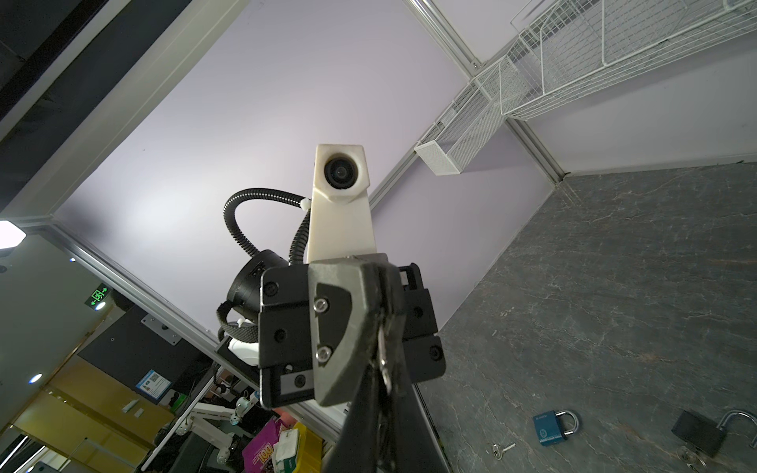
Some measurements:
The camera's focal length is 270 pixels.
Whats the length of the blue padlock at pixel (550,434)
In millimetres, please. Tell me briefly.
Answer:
Looks like 62 millimetres.
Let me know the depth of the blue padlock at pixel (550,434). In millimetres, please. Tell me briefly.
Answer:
Around 394 millimetres.
